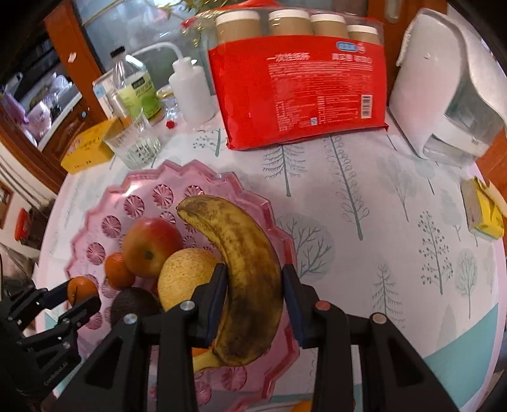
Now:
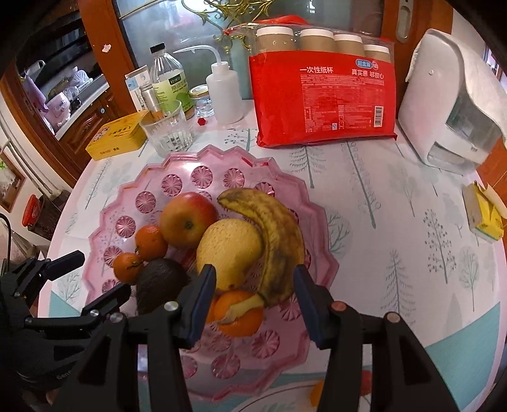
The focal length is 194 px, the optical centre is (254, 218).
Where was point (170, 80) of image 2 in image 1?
[133, 84]
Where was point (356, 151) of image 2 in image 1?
[341, 146]
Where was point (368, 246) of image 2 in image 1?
[353, 261]
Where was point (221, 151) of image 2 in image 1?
[178, 166]
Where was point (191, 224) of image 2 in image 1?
[151, 255]
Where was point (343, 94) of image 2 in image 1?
[323, 83]
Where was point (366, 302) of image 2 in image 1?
hidden
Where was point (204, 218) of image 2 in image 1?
[164, 247]
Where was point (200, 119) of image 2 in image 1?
[168, 123]
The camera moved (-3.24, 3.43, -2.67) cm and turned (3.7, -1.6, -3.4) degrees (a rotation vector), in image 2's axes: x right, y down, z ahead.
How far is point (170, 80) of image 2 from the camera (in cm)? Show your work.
In image 1: (133, 84)
Lens distortion: too large to triangulate
Depth ≈ 28.8 cm
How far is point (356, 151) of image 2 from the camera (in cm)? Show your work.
In image 1: (341, 146)
Lens distortion: too large to triangulate
Depth ≈ 30.3 cm
